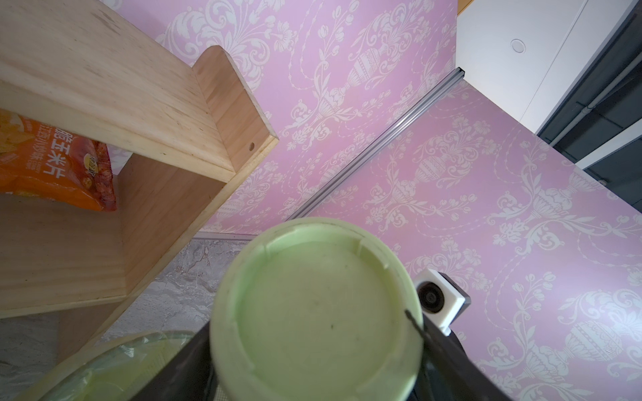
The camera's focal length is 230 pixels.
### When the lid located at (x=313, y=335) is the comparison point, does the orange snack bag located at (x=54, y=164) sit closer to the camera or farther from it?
Farther.

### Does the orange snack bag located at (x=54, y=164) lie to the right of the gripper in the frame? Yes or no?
No.

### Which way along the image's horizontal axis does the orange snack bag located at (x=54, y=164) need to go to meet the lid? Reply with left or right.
Right.

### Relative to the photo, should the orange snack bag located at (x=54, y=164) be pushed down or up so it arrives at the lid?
Down.

